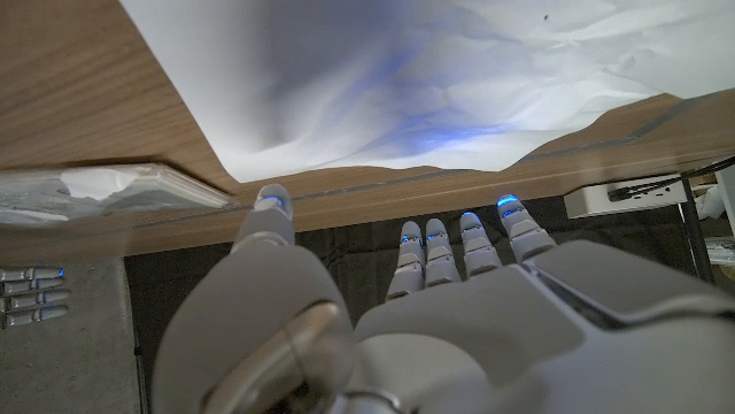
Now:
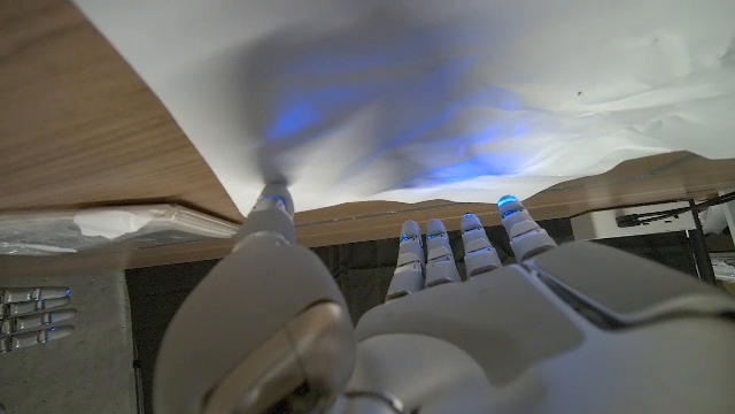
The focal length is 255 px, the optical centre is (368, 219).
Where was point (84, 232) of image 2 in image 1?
[72, 194]
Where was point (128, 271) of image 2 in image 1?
[126, 259]
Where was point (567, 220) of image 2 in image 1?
[561, 198]
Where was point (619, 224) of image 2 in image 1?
[611, 199]
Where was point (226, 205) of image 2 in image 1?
[215, 169]
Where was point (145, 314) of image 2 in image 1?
[145, 302]
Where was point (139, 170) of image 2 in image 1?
[120, 118]
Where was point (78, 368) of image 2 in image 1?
[80, 354]
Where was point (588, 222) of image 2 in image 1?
[581, 198]
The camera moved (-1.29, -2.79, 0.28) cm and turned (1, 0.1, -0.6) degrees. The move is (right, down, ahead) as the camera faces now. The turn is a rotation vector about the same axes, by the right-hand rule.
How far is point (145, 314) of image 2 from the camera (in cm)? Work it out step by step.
Match in image 1: (145, 302)
Lens distortion: small, but non-square pixels can throw off triangulation
Estimated depth ~ 87.8 cm
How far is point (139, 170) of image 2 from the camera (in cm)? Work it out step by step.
Match in image 1: (120, 118)
Lens distortion: small, but non-square pixels can throw off triangulation
Estimated depth ~ 14.9 cm
